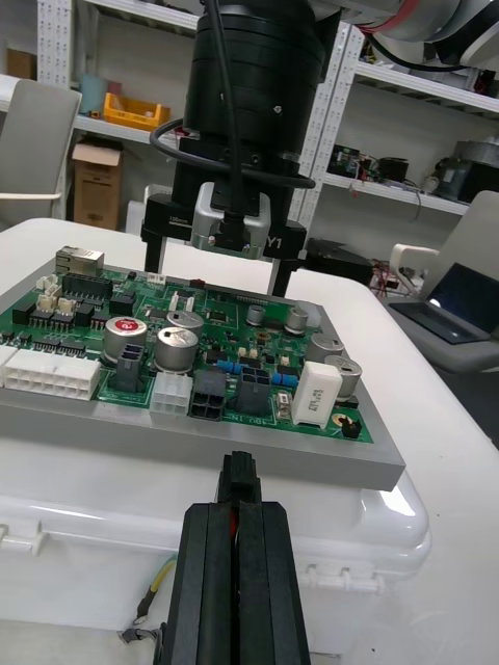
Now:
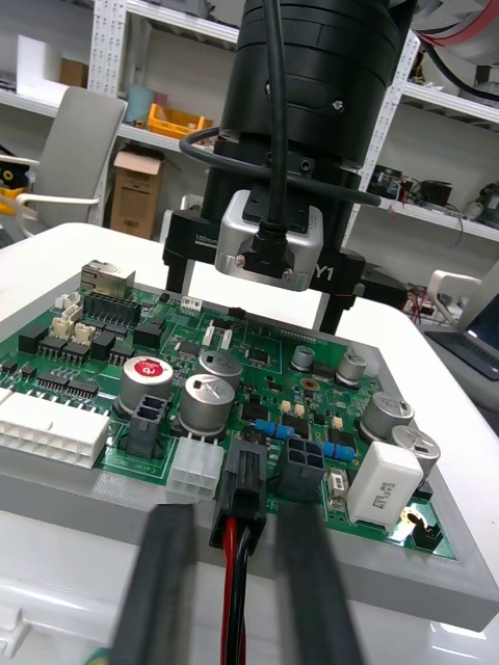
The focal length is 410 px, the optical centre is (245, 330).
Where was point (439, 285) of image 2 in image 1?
[400, 258]
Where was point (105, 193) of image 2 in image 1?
[66, 188]
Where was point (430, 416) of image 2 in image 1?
[388, 374]
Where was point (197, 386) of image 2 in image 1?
[167, 335]
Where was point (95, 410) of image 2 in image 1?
[87, 358]
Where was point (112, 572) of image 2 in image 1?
[112, 481]
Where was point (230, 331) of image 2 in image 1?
[192, 298]
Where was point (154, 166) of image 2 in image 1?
[114, 157]
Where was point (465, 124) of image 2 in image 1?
[417, 100]
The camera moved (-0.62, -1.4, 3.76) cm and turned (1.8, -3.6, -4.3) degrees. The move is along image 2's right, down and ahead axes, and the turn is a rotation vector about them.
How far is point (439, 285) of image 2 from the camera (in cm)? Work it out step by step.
In image 1: (400, 258)
Lens distortion: small
Corrected for the turn = (400, 258) rotated by (-1.8, 3.6, 4.3) degrees = (434, 282)
Disparity in x = 434 - 439 = -5 px, too small to triangulate
Estimated depth ~ 158.9 cm
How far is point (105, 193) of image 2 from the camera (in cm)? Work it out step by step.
In image 1: (66, 188)
Lens distortion: small
Corrected for the turn = (66, 188) rotated by (-1.8, 3.6, 4.3) degrees = (108, 194)
Disparity in x = 108 - 105 = 3 px, too small to triangulate
Estimated depth ~ 229.9 cm
